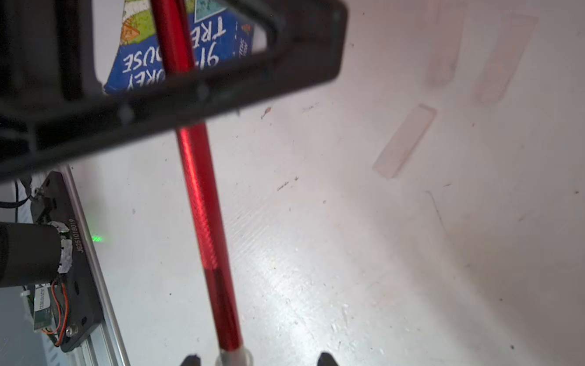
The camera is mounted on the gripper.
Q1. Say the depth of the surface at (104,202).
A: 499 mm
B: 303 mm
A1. B

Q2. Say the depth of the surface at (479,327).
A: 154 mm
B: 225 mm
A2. A

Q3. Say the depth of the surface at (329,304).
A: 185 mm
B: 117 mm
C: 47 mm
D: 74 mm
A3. A

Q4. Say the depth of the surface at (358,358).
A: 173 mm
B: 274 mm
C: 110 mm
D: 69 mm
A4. A

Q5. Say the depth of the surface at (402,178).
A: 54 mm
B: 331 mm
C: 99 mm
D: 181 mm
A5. D

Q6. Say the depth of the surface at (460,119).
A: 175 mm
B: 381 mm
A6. A

